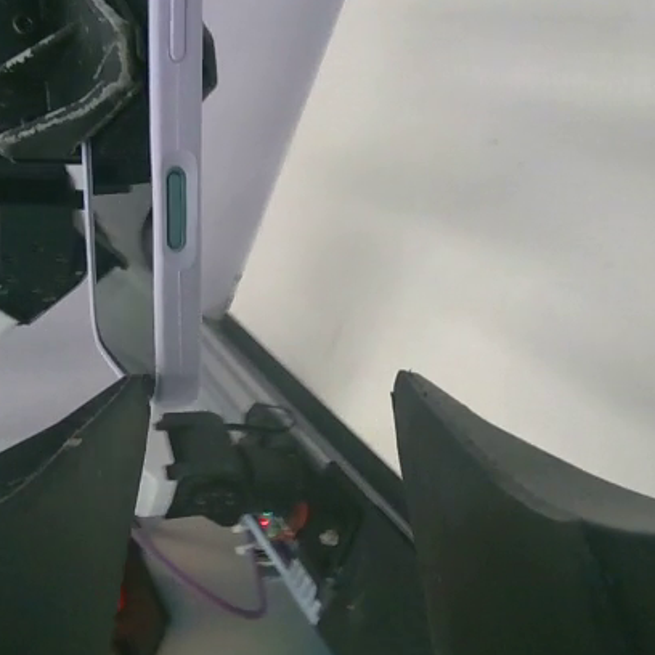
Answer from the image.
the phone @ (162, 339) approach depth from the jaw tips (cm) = 0.9
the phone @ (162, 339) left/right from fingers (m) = left by 0.026
